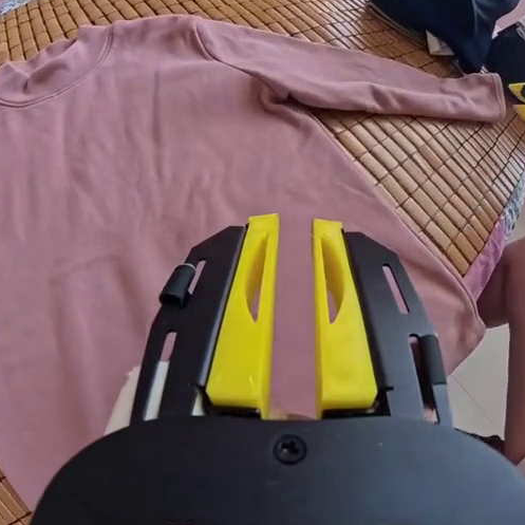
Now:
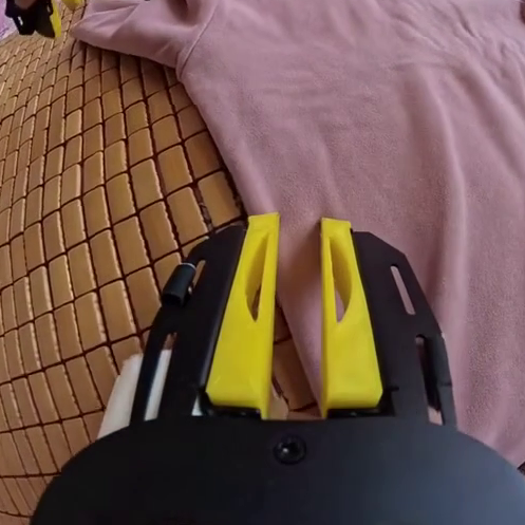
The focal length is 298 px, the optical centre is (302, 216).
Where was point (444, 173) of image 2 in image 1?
[92, 410]
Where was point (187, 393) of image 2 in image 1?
on the gripper
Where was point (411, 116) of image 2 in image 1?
[62, 349]
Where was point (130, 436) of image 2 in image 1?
on the gripper
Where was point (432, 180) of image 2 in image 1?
[83, 417]
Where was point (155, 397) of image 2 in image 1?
on the gripper
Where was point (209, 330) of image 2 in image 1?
on the gripper
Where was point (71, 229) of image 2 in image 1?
out of view
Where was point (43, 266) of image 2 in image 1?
out of view
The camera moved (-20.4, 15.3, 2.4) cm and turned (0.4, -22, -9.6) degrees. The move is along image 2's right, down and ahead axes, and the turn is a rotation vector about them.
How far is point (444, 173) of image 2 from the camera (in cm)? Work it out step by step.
Same point in image 1: (92, 410)
Lens distortion: too large to triangulate
Depth: about 18.9 cm
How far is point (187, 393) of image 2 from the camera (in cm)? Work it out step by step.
Same point in image 1: it moves with the camera, so can't triangulate
Depth: about 5.9 cm
